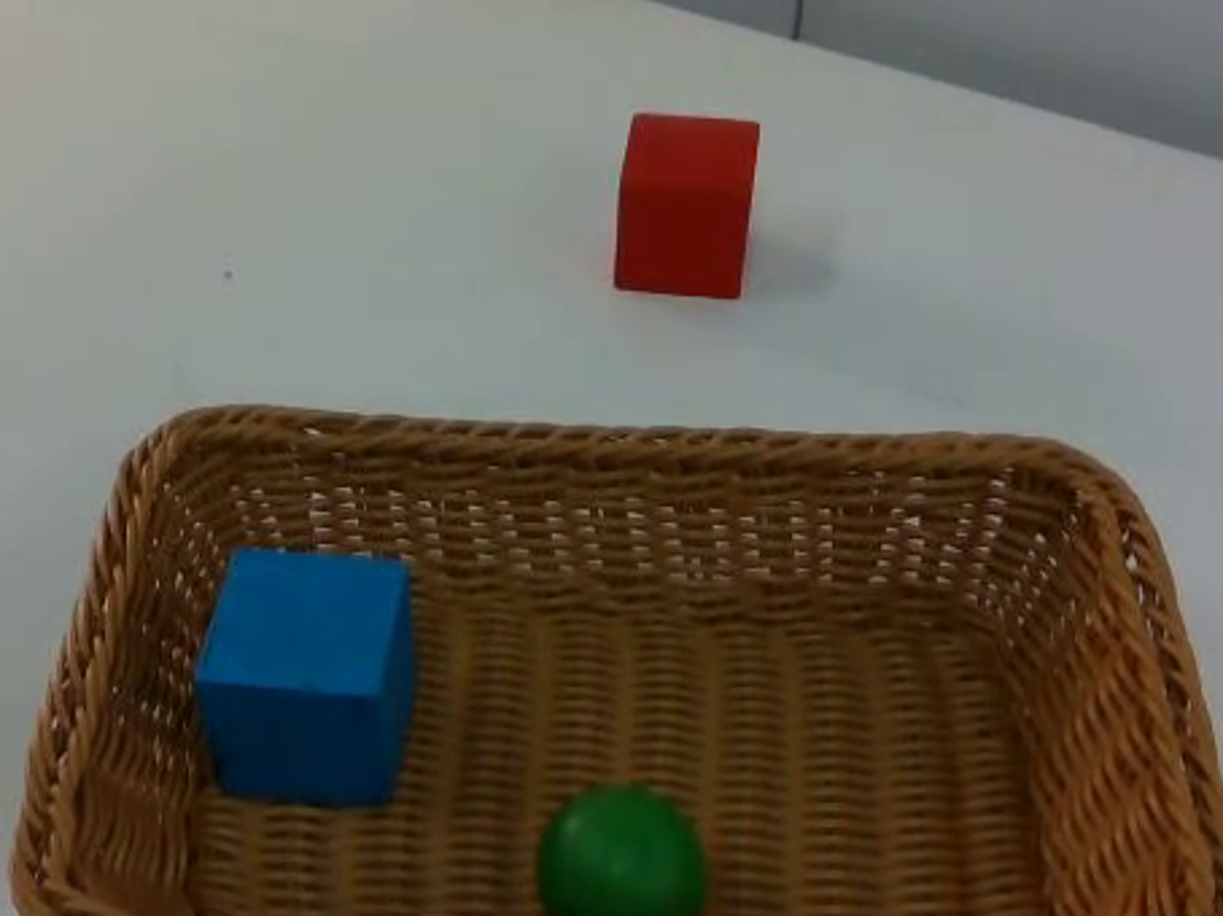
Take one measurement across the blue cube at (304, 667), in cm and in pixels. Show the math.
Physical span ≈ 6.9 cm
Opposite edges: (297, 802), (311, 557)
Span in pixels = sqrt((311 - 297)^2 + (802 - 557)^2) = 245 px
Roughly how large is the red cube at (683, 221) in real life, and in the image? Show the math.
Physical span ≈ 6.7 cm
Opposite edges: (676, 296), (694, 116)
Span in pixels = sqrt((694 - 676)^2 + (296 - 116)^2) = 181 px
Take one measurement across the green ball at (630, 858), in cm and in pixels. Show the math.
Physical span ≈ 4.1 cm
Opposite edges: (543, 852), (704, 864)
Span in pixels = sqrt((704 - 543)^2 + (864 - 852)^2) = 161 px
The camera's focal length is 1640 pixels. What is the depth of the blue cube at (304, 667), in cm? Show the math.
Depth = focal length * physical span / span in pixels = 1640 * 6.9 / 245 = 46.2 cm
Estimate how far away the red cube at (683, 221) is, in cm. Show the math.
Depth = focal length * physical span / span in pixels = 1640 * 6.7 / 181 = 60.7 cm
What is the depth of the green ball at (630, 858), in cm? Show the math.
Depth = focal length * physical span / span in pixels = 1640 * 4.1 / 161 = 41.8 cm
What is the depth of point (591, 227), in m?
0.678
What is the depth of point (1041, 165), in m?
0.699
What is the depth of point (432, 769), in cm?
47.6
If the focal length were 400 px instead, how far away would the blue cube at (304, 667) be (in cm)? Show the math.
Depth = focal length * physical span / span in pixels = 400 * 6.9 / 245 = 11.3 cm
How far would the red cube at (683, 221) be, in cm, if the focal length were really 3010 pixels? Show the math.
Depth = focal length * physical span / span in pixels = 3010 * 6.7 / 181 = 111.4 cm
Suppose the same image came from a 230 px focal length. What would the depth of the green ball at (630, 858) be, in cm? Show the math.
Depth = focal length * physical span / span in pixels = 230 * 4.1 / 161 = 5.9 cm
